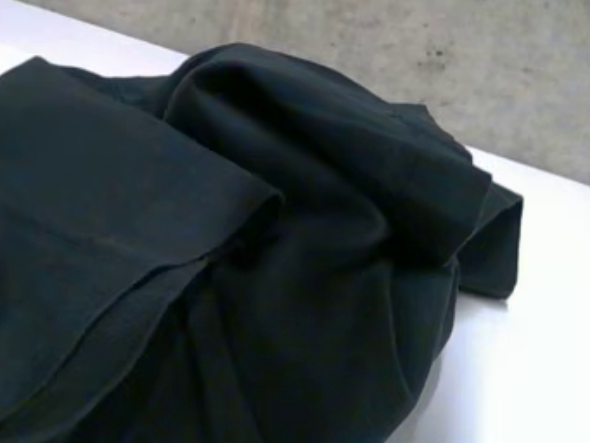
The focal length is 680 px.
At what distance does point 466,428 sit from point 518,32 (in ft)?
1.267

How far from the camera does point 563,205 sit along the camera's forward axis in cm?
62.6

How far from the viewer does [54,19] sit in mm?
754

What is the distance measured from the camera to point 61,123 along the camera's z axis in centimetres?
22.3

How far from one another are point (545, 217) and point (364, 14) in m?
0.256

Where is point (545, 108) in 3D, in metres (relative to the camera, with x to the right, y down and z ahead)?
(0.234, -0.107, 0.648)

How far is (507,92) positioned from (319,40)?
191 mm

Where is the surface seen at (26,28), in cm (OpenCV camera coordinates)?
(-29.5, -21.1, 71.2)

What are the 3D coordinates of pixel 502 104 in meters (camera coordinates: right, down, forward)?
(0.198, -0.113, 0.659)

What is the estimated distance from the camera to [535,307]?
0.499 m

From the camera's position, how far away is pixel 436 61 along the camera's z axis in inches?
26.06

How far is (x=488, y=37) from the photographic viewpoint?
639 millimetres

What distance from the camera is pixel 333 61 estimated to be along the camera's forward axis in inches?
27.30

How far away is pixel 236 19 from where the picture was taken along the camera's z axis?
0.710 meters

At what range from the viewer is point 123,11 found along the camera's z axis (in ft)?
2.445

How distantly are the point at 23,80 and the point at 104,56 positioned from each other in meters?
0.483

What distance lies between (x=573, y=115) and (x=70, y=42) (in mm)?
510
